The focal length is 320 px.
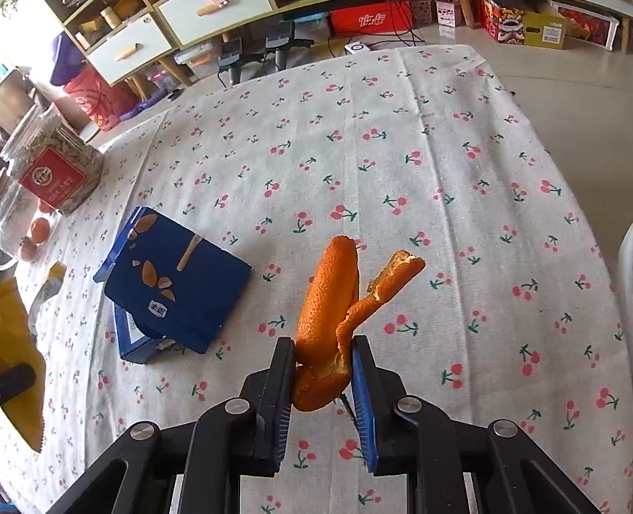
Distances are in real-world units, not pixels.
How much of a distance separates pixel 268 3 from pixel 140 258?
1.012m

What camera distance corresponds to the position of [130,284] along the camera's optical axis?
0.189 meters

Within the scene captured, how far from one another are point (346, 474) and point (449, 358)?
0.085 m

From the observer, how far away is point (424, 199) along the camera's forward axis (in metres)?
0.201

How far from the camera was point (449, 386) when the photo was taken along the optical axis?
14.8 cm

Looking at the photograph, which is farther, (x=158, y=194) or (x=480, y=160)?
(x=158, y=194)

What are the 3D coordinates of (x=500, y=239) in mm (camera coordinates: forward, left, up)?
(174, -115, 11)

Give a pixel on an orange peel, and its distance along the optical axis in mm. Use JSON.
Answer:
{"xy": [329, 294], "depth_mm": 119}

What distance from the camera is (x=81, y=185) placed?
1.090 feet

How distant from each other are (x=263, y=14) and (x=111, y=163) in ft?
2.697

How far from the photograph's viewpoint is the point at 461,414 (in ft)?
0.454

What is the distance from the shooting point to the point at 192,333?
0.633ft

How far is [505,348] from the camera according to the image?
0.147 m

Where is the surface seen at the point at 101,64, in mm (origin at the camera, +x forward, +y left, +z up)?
(881, 873, 787)

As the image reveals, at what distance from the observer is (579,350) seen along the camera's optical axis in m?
0.133

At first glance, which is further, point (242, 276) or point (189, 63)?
point (189, 63)

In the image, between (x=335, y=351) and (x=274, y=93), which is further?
(x=274, y=93)

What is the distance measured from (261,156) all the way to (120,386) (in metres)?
0.230
